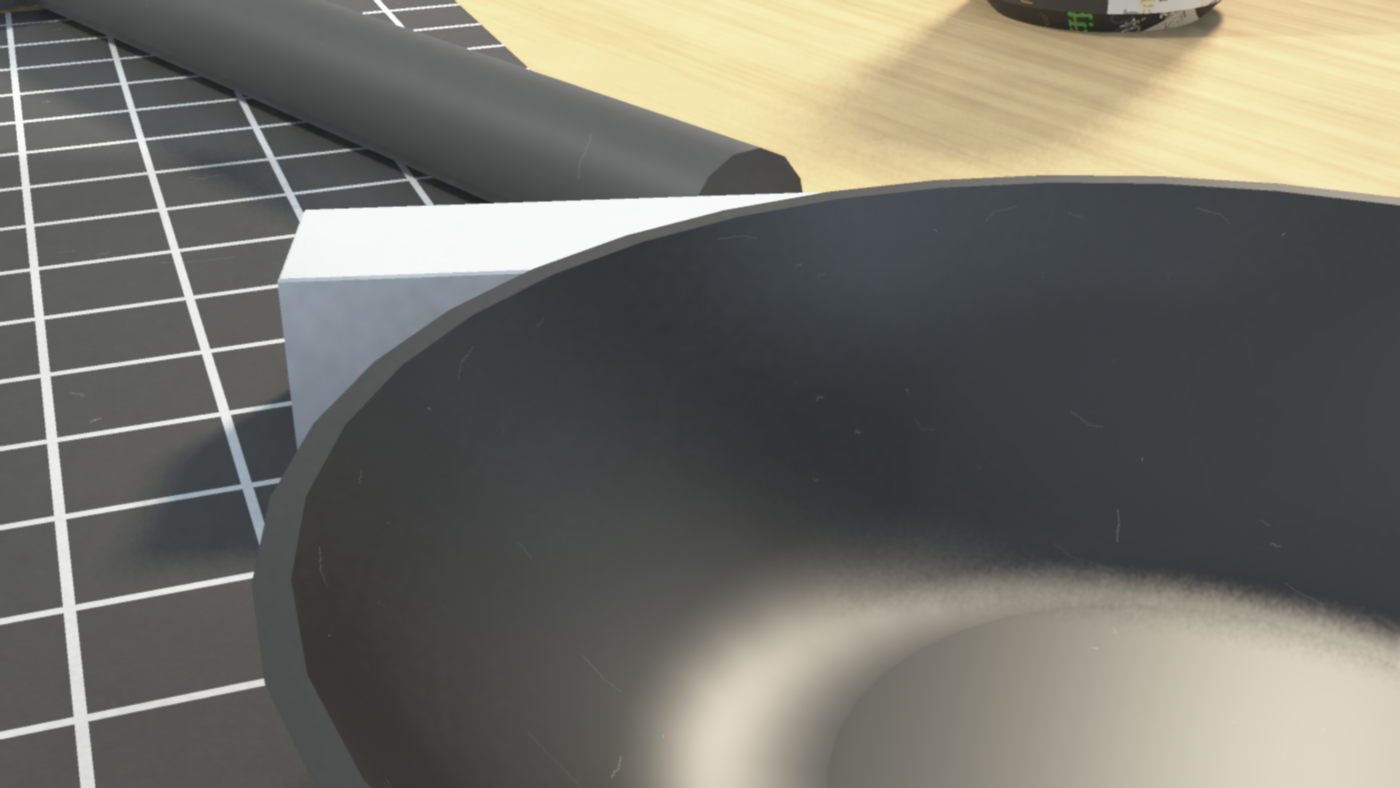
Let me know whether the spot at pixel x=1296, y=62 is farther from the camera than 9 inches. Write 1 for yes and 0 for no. 1
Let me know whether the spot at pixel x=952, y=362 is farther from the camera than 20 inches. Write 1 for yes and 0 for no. 0
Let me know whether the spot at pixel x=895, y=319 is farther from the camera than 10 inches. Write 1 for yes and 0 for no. 0
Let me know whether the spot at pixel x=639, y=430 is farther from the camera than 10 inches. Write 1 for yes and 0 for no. 0
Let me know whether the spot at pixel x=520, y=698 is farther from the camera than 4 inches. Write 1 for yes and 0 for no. 1
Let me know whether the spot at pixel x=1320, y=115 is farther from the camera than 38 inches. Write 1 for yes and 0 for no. 0
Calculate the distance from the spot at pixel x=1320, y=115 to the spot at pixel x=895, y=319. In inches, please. 7.9
